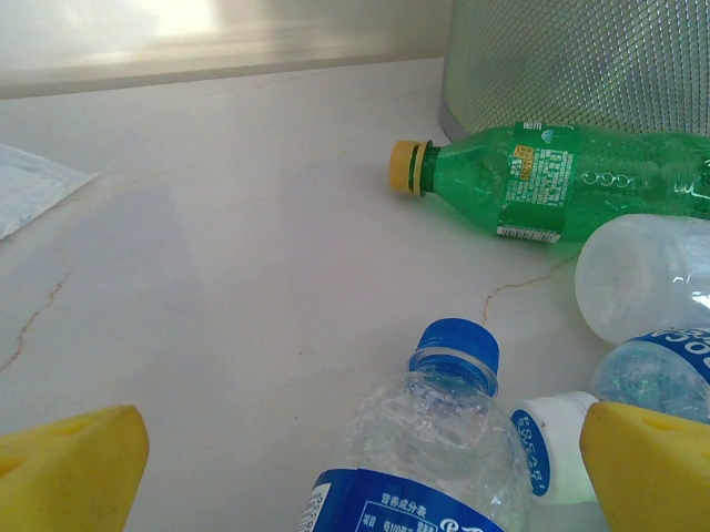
<question>Would packing the white-capped bottle located at [549, 443] away shrink the tally of items right of the gripper in the camera's view?
Options: no | yes</question>
<answer>yes</answer>
<question>Suppose a pointer is wrongly resting on the yellow cap located at [404, 167] instead of the white-capped bottle located at [549, 443]. To fix it, should it slide right or left in the picture?
Options: left | right</question>
<answer>right</answer>
<question>If the camera's view of one object were obstructed by the other after lining them up, which would be doing the obstructing, the white-capped bottle located at [549, 443] or the yellow cap located at [404, 167]?
Options: the white-capped bottle | the yellow cap</question>
<answer>the white-capped bottle</answer>
<question>Sorting the yellow cap located at [404, 167] and the white-capped bottle located at [549, 443] by pixel row counted from the top, smallest first, which ends up first in the list: the white-capped bottle located at [549, 443] or the yellow cap located at [404, 167]?
Options: the yellow cap | the white-capped bottle</question>
<answer>the yellow cap</answer>
<question>Sliding the camera sideways to centre the bin located at [577, 54], which way should it move, right or left?
Options: right | left</question>
<answer>right</answer>
